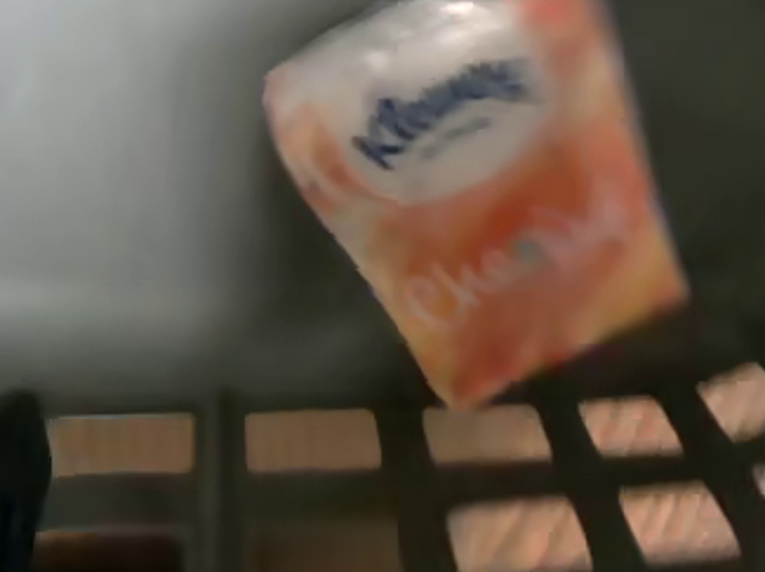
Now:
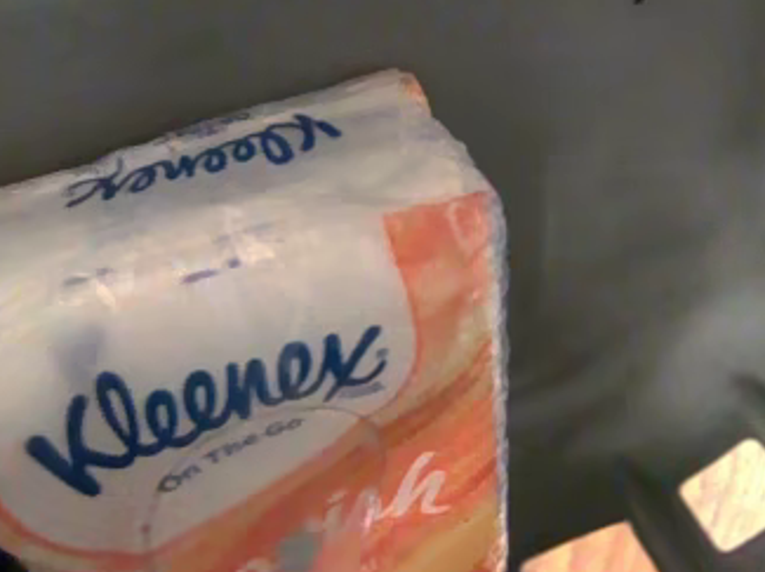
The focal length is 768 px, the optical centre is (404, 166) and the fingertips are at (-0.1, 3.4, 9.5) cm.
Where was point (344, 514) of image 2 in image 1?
[556, 234]
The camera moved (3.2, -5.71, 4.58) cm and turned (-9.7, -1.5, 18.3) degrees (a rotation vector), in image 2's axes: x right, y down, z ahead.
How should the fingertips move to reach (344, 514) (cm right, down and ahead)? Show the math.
Match in image 1: (556, 234)
Lens distortion: small
Corrected for the turn = (556, 234) rotated by (9.7, 1.5, -18.3) degrees = (571, 51)
Shift in y = 51 - 514 = -463 px
Pixels from centre = 51 - 166 = -115 px
Depth = (focal length * move down - pixels from centre * move ahead) / shift = (768 * (-5.71) - (-115) * 4.58) / (-463) = (-4385.28 - (-526.7)) / (-463) = -3858.58 / (-463) = 8.3 cm
Right of the camera = (x - centre x) * depth / focal length = (344 - 404) * 8.3 / 768 = -0.6 cm
Down from the camera = (y - centre y) * depth / focal length = (514 - 166) * 8.3 / 768 = 3.8 cm
Offset = (right, down, depth) - fingertips = (-0.6, 3.8, 8.3) - (-0.1, 3.4, 9.5) = (-0.5, 0.4, -1.2) cm
Between the fingers? yes
